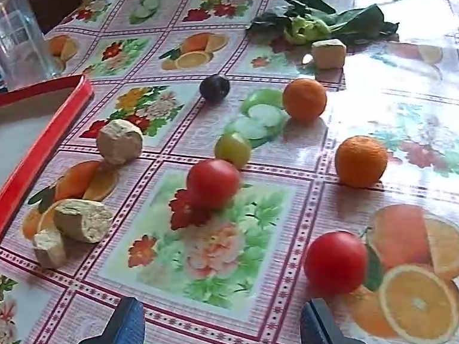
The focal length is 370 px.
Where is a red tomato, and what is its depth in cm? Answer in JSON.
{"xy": [335, 261], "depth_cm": 16.8}
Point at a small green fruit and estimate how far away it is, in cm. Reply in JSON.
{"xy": [233, 149], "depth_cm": 24.8}
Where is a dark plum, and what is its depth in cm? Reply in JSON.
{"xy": [214, 87], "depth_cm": 31.4}
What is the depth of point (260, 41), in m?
0.40
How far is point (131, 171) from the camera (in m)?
0.28
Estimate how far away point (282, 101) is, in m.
0.28
